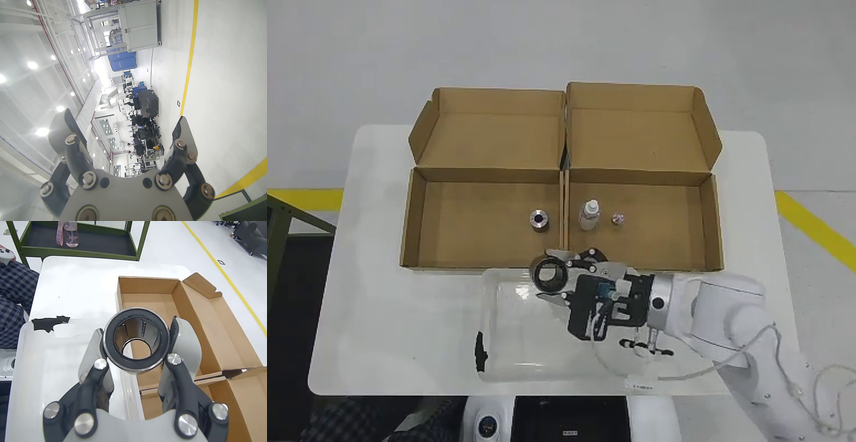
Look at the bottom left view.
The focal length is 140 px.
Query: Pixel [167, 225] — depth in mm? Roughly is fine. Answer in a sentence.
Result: The distance between the camera and pixel [167, 225] comes out to 2445 mm.
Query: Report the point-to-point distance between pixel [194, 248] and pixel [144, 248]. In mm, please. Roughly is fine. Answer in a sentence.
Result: Measured in 3D, the distance from pixel [194, 248] to pixel [144, 248] is 1020 mm.
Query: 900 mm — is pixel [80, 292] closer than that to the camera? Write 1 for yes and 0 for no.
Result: 1
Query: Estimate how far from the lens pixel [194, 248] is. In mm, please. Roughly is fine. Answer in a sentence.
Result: From where the picture was taken, pixel [194, 248] is about 2206 mm away.
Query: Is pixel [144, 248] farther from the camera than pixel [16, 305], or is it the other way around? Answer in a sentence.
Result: Checking pixel [144, 248] against pixel [16, 305], the farther from the camera turns out to be pixel [144, 248].
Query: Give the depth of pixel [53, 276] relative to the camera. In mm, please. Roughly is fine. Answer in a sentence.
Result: The z-distance from the camera to pixel [53, 276] is 463 mm.
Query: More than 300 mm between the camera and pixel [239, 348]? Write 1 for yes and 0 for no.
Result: 1
